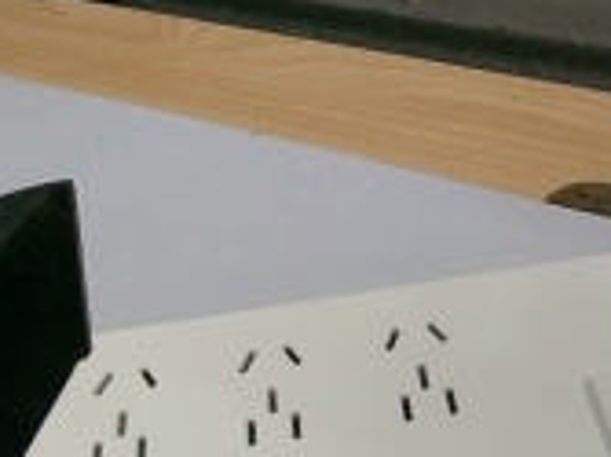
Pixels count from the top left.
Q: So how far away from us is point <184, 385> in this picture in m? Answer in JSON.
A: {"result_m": 0.243}
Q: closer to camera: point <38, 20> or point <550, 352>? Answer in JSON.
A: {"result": "point <550, 352>"}
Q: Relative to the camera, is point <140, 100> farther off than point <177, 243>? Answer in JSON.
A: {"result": true}
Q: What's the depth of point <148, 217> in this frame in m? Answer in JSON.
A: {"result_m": 0.328}
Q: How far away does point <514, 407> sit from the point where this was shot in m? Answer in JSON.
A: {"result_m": 0.222}
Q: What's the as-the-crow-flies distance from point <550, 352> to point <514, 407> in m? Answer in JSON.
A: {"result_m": 0.021}
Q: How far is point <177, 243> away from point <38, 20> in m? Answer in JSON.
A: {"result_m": 0.247}
